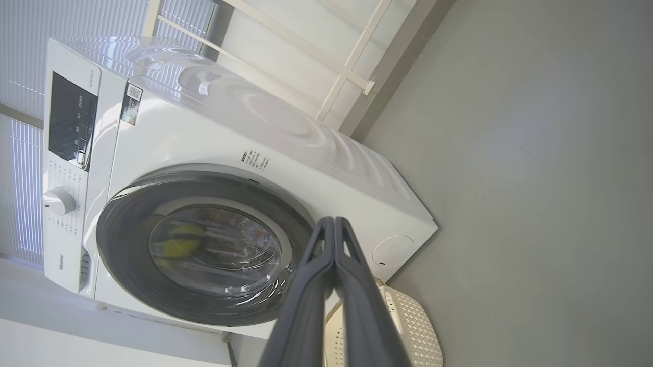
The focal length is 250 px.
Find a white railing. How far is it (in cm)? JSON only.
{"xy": [345, 69], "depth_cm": 108.7}
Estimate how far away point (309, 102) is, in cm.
119.6
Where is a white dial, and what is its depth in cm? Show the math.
Position in the image: (59, 203)
Opposite edges: (52, 188), (65, 213)
Span in pixels = sqrt((65 - 52)^2 + (213 - 188)^2) = 28 px
Physical span: about 5.0 cm
Depth = focal length * physical span / span in pixels = 250 * 5.0 / 28 = 44.6 cm
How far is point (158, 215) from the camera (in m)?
0.460
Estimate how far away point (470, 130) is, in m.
0.635
